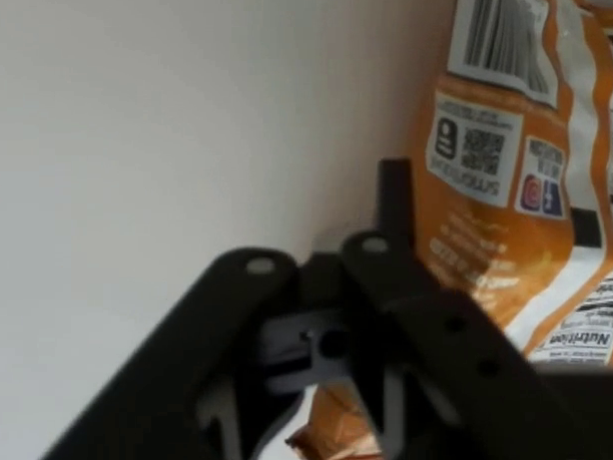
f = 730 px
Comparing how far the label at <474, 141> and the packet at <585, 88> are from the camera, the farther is the packet.
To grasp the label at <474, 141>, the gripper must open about 0.02 m.
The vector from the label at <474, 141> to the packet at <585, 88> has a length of 0.04 m.
